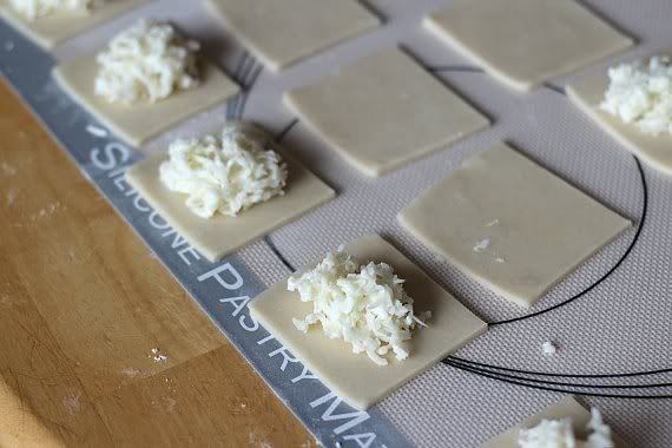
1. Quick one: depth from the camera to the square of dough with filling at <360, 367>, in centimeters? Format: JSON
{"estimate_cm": 58.3}
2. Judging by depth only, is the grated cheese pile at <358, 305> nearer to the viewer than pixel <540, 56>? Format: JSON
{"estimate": true}
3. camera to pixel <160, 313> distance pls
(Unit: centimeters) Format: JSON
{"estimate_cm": 61.9}
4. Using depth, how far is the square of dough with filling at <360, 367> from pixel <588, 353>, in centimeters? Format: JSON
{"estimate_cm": 10.1}
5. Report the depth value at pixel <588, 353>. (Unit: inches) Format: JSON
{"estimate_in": 23.2}
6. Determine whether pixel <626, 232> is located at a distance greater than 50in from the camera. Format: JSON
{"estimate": false}
